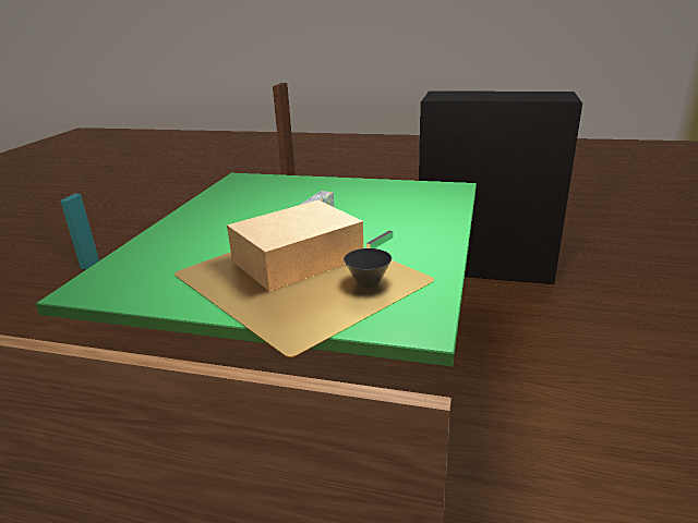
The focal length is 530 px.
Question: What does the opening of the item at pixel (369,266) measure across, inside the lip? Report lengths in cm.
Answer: 9.0

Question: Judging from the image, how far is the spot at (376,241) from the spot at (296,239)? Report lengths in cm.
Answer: 22.4

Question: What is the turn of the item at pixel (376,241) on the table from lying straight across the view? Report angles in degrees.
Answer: 51

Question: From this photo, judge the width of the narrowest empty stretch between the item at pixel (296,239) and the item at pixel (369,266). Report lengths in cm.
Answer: 4.3

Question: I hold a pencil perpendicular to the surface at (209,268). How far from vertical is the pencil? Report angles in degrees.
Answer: 0

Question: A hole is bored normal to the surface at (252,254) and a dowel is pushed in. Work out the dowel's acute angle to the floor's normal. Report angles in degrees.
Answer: 90

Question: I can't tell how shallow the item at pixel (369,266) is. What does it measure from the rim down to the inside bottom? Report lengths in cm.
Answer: 4.6

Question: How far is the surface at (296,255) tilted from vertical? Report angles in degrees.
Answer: 0

